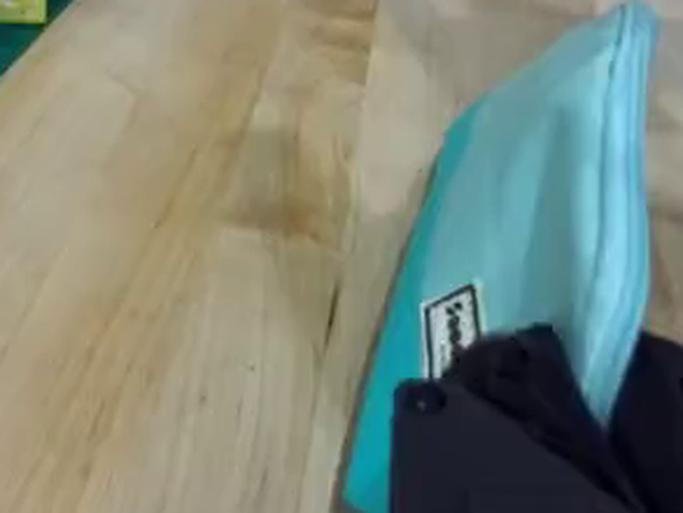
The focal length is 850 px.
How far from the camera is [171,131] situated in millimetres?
343

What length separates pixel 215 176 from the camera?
0.329 m

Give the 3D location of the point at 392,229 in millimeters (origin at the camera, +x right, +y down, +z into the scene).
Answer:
(20, -10, 329)

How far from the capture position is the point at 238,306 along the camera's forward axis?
0.924 feet

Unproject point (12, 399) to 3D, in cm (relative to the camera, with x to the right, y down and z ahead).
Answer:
(-9.0, 4.0, 23.8)

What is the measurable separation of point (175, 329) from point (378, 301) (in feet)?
0.236

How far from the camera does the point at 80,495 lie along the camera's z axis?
22.1 cm

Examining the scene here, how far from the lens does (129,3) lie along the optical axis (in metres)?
0.407

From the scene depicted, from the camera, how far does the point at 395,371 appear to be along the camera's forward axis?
244mm

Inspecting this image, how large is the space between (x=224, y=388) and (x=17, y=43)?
0.629 ft

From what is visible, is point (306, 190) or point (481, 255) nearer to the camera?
point (481, 255)

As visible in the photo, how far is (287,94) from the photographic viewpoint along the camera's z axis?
0.382m

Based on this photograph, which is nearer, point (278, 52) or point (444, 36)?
point (278, 52)

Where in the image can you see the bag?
[537, 206]

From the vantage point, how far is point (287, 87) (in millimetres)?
386

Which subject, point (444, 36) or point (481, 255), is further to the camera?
point (444, 36)

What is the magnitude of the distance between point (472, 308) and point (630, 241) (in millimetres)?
44

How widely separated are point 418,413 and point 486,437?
14mm
